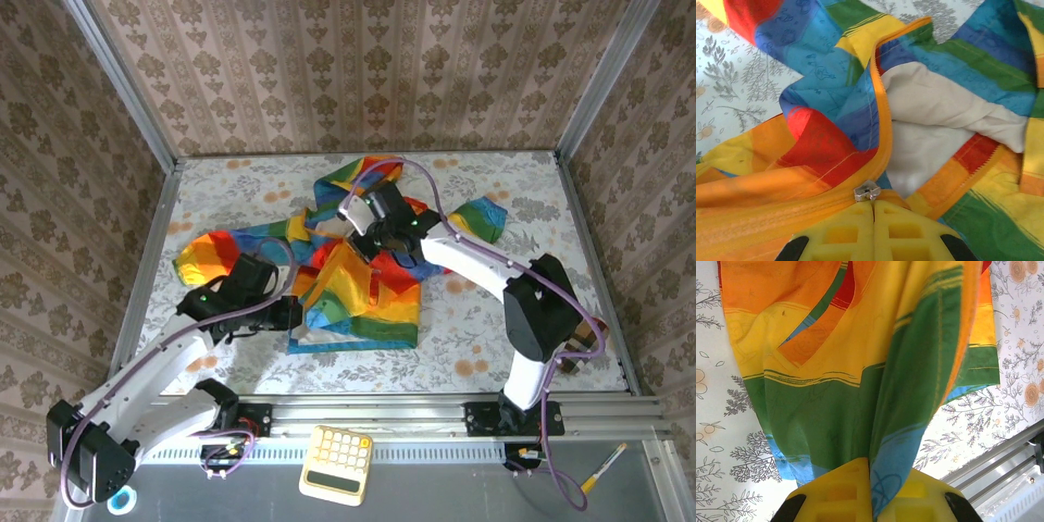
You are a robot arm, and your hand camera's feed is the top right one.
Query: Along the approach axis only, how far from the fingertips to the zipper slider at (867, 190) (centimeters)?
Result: 0.8 cm in the pointing direction.
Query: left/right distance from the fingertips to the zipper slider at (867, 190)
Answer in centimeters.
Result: About 0.3 cm to the left, I think.
